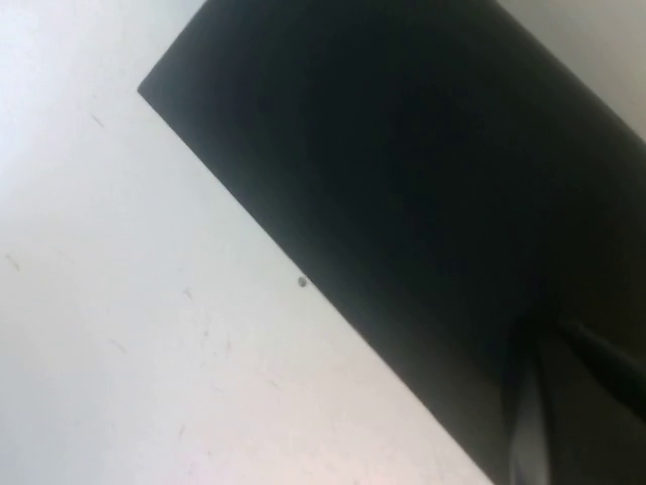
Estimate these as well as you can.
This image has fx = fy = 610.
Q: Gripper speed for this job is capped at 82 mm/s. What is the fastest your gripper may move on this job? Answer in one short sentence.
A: My gripper may move at up to 82 mm/s.
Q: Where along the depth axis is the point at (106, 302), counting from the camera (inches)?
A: 9.8 in
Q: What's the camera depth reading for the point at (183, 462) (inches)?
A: 9.6 in
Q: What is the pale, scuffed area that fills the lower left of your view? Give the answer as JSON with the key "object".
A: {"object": "white flat surface with small marks"}
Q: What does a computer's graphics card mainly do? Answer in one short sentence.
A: It processes and renders the images shown on a display.
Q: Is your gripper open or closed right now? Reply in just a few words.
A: Can't tell from this view
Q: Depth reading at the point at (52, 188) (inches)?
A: 9.9 in
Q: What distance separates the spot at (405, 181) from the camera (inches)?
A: 6.7 in
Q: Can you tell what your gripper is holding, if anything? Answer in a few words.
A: No, it's not clear
